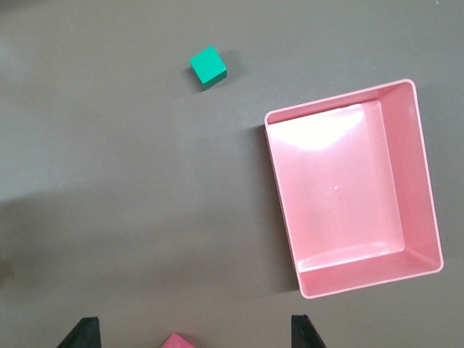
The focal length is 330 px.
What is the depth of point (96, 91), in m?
0.620
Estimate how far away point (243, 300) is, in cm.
66.3
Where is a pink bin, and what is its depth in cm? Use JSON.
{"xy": [348, 157], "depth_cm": 61.8}
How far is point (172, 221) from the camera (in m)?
0.648
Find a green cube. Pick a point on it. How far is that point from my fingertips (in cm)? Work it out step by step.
Where the fingertips would meet: at (196, 320), depth: about 16.4 cm
Green cube: at (207, 63), depth: about 56.2 cm
Ahead = object depth - fingertip depth = 56.2 - 16.4 = 39.8 cm
Right of the fingertips: about -0.6 cm
Down from the fingertips: about -30.2 cm
Straight-line distance = sqrt(ahead^2 + right^2 + down^2) = sqrt(39.8^2 + (-0.6)^2 + (-30.2)^2) = 50.0 cm
